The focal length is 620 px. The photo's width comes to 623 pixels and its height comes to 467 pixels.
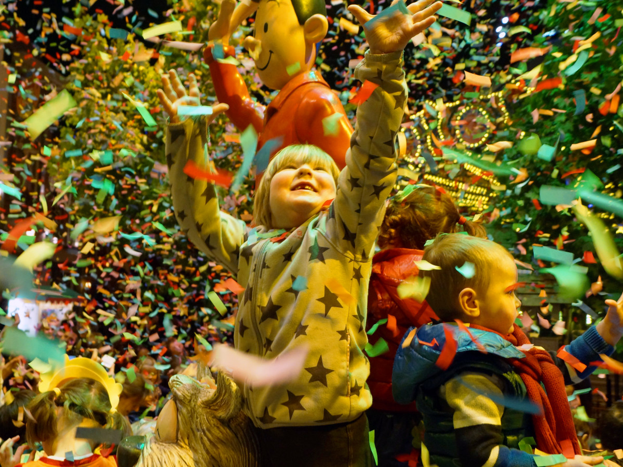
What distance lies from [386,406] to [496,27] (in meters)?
4.97

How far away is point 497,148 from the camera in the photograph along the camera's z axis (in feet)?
10.8

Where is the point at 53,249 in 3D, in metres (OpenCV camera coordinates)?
(-1.26, 0.08, 2.99)

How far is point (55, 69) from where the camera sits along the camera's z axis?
50.2 ft

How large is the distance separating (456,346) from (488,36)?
5.68m

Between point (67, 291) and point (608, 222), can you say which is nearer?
point (67, 291)

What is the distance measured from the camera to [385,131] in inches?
65.4

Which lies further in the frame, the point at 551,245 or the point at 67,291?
the point at 551,245

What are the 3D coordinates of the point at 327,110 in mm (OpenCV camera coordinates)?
(65, -497, 2528)

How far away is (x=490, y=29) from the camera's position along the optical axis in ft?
19.6

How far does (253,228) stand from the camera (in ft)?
7.51

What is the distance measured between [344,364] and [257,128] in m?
1.61

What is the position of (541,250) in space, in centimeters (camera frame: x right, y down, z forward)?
(87, 6, 243)

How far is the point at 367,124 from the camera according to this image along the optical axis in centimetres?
168

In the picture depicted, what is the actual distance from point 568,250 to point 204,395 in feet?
20.2

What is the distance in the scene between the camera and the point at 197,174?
2.24 metres

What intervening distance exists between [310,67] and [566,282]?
4.72 ft

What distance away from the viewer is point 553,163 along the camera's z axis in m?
7.57

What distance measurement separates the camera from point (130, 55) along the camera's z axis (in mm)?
8307

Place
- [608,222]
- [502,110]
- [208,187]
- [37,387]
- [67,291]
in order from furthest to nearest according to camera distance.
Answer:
1. [502,110]
2. [608,222]
3. [37,387]
4. [67,291]
5. [208,187]

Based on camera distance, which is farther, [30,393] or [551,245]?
[551,245]

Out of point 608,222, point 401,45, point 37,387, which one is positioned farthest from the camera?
point 608,222

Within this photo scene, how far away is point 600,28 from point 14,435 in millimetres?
7287
